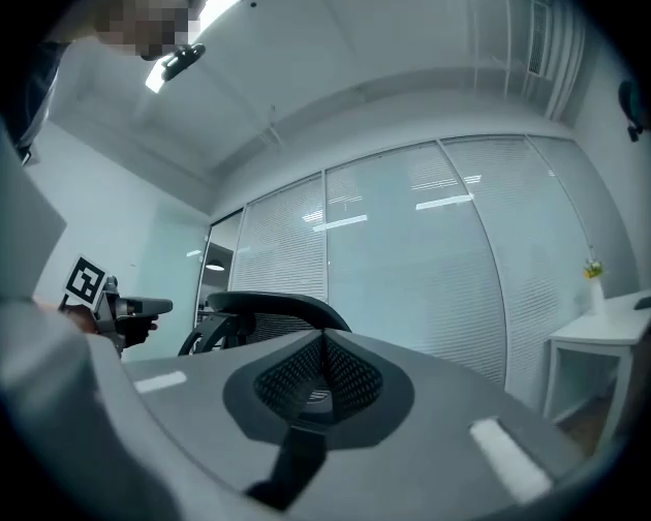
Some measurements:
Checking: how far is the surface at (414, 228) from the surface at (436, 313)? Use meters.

0.527 m

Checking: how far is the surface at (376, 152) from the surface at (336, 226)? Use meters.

0.794 m

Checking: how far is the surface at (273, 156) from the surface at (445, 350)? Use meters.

2.695 m

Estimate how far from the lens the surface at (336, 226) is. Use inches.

45.1 in

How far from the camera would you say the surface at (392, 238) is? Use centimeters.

95.3 cm

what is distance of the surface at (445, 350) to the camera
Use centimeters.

65.6 cm

